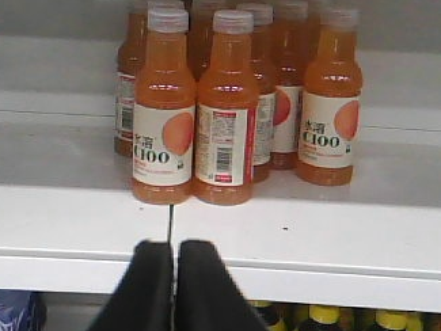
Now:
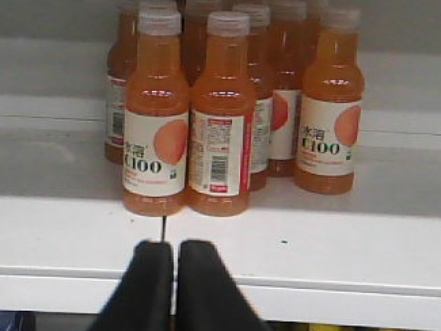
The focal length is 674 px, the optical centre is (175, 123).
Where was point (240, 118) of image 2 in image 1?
[244, 112]
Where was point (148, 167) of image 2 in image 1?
[156, 158]
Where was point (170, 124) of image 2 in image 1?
[177, 116]
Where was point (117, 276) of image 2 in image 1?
[125, 260]
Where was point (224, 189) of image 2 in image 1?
[229, 179]
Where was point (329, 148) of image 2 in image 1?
[329, 141]
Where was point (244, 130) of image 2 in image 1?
[248, 123]
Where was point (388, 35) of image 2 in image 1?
[388, 34]
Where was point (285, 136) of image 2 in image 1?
[287, 130]
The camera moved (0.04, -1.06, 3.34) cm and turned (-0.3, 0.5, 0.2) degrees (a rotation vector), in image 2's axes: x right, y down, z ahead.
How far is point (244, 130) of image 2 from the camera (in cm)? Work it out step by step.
Same point in image 1: (248, 123)
Lens distortion: small
Corrected for the turn = (248, 123) rotated by (0.3, -0.5, -0.2) degrees = (242, 119)
Disparity in y = 119 - 130 = -11 px
Pixels from centre = 119 - 123 = -4 px
Depth = (focal length * move down - pixels from centre * move ahead) / disparity = (674 * (-1.06) - (-4) * 3.34) / (-11) = (-714.44 - (-13.36)) / (-11) = -701.08 / (-11) = 63.7 cm
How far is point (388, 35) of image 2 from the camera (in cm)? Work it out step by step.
Same point in image 1: (388, 34)
Lens distortion: small
Corrected for the turn = (388, 34) rotated by (0.3, -0.5, -0.2) degrees = (381, 30)
Disparity in x = 381 - 388 = -7 px, too small to triangulate
Estimated depth ~ 84.4 cm
